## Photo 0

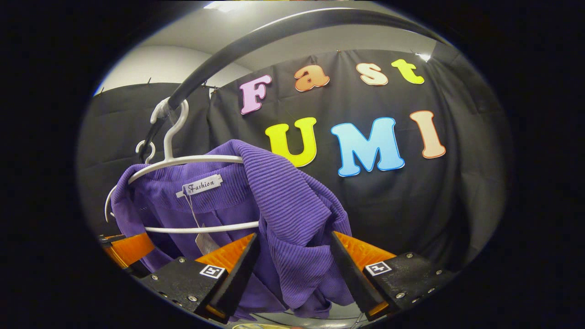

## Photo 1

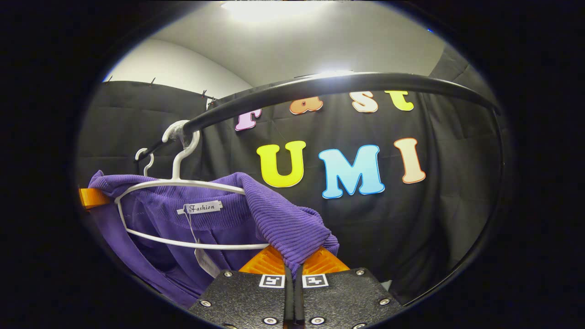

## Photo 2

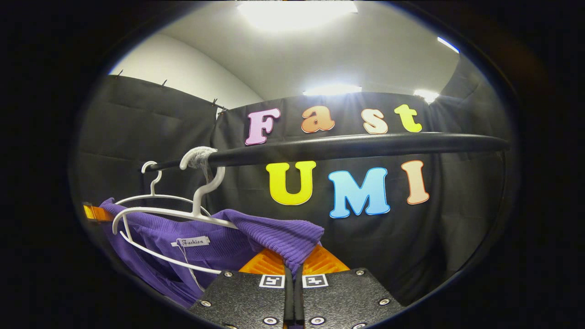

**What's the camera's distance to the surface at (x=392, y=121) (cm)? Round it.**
~89 cm

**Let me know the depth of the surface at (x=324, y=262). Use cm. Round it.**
~8 cm

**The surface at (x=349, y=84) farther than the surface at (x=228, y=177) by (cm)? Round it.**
~164 cm

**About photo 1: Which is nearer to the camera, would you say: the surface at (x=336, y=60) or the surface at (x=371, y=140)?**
the surface at (x=371, y=140)

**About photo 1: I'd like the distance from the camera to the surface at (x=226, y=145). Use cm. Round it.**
~108 cm

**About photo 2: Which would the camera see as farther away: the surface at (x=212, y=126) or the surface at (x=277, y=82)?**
the surface at (x=277, y=82)

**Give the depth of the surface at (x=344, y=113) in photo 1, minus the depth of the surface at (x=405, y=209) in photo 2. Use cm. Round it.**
21 cm

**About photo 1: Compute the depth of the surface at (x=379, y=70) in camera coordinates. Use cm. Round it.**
~222 cm

